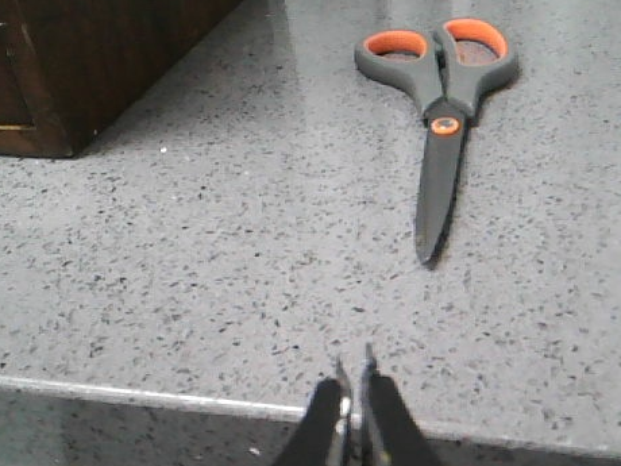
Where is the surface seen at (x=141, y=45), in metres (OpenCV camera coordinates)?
(-0.082, -0.091, 0.333)

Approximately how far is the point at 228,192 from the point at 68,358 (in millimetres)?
91

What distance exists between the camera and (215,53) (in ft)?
1.235

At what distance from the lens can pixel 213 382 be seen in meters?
0.181

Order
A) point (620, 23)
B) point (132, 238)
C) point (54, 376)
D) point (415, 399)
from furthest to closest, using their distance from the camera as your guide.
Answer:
point (620, 23) > point (132, 238) > point (54, 376) > point (415, 399)

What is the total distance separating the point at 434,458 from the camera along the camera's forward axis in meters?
0.085

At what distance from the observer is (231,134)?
298 mm

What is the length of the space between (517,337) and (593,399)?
2.7cm

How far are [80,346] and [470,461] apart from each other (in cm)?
11.5

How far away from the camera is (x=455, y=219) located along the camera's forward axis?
23.0 centimetres

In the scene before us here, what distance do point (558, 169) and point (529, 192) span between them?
0.065 feet

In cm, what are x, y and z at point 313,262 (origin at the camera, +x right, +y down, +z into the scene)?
(0.1, 1.0, 21.9)

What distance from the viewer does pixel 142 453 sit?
19.2 cm

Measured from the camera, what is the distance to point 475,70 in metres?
0.302

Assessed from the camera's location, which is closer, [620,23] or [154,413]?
[154,413]

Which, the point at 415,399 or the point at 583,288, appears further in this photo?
the point at 583,288

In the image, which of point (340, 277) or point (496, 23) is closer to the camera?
point (340, 277)

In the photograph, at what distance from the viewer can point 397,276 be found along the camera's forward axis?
208mm

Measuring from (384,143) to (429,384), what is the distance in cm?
13.2

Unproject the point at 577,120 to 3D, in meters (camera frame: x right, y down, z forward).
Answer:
(0.114, -0.048, 0.278)

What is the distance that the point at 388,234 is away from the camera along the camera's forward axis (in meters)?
0.227

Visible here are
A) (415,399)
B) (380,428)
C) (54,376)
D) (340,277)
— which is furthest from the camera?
(340,277)

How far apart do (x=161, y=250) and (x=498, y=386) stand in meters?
0.124
